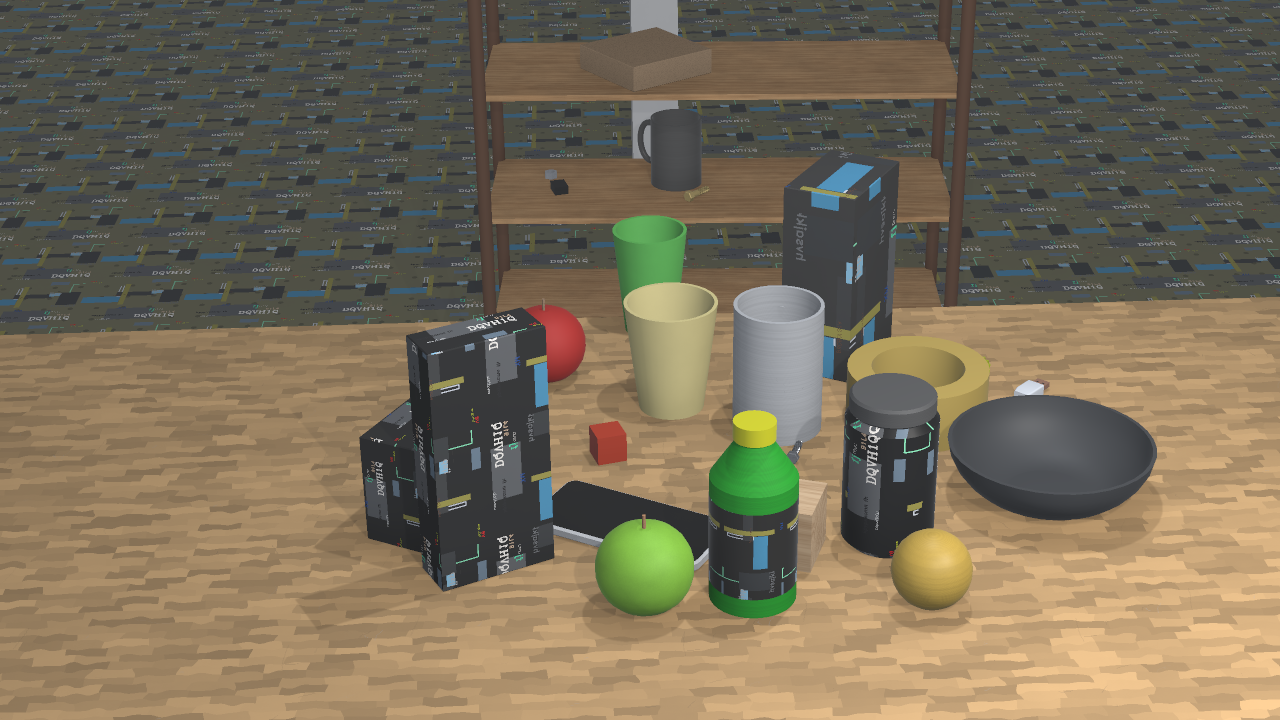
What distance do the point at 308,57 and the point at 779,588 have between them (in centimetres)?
412.3

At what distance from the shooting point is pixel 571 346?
1699 millimetres

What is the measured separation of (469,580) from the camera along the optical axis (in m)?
1.446

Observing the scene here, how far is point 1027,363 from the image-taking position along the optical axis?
175.0 cm

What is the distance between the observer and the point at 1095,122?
477.0 centimetres

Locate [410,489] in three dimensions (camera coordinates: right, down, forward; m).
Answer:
(-0.167, 0.094, 1.464)

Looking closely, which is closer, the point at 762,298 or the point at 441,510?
the point at 441,510

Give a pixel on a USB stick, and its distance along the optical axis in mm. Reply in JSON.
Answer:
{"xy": [1032, 387], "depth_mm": 1688}

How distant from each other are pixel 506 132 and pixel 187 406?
3.117 meters

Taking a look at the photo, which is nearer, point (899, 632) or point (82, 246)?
point (899, 632)

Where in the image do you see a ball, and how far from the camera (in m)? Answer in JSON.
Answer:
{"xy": [931, 569], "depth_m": 1.377}

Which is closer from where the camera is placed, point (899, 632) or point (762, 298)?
point (899, 632)

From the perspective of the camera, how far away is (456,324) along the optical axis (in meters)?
1.396

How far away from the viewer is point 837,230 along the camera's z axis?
1665 mm

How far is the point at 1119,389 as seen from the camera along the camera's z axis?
1.705 metres

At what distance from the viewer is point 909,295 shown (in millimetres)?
3404

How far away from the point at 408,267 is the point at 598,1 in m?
1.877

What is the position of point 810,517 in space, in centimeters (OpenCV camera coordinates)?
(12.2, 11.2, 143.5)

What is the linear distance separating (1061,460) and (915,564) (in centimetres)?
25.5
